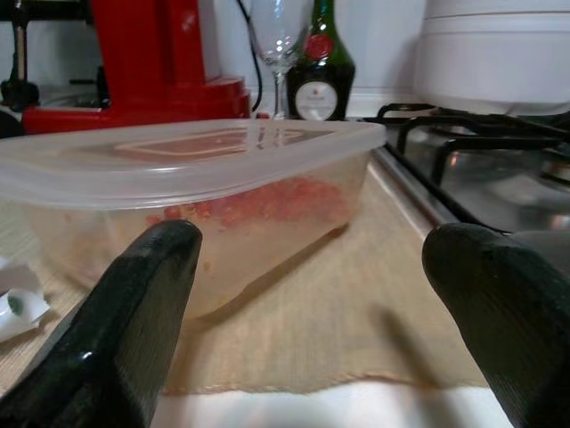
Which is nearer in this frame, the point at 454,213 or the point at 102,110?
the point at 454,213

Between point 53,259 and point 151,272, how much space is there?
13.3cm

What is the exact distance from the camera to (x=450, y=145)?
0.280 meters

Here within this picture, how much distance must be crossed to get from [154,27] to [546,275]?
402 mm

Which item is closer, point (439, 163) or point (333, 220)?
point (333, 220)

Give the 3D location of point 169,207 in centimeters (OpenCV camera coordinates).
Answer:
(-3.6, 0.0, 11.3)

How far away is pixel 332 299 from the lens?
163 millimetres

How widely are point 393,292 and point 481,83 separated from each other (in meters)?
0.324

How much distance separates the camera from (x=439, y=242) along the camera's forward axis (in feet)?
0.314

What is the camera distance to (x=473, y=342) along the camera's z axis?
0.082 m

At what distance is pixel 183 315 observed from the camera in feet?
0.295

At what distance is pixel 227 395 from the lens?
0.119 metres

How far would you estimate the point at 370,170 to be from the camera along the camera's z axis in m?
0.349

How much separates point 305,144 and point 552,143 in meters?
0.246

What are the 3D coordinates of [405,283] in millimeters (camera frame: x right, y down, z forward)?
(60, 36, 174)

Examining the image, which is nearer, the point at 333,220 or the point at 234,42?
the point at 333,220

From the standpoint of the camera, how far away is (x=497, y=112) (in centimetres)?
39.6
